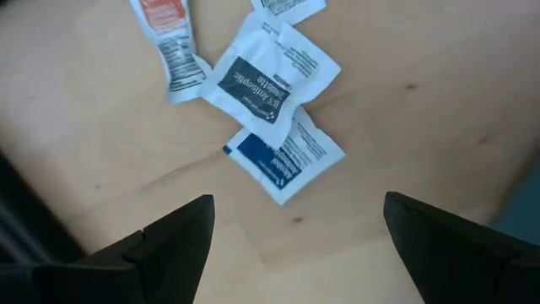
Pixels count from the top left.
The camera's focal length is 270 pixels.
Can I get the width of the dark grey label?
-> 1.8 cm
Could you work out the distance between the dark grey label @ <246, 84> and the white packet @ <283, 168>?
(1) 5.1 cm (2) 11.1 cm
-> (1) 5.1 cm
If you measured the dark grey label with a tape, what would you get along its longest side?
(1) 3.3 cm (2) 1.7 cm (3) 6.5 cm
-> (1) 3.3 cm
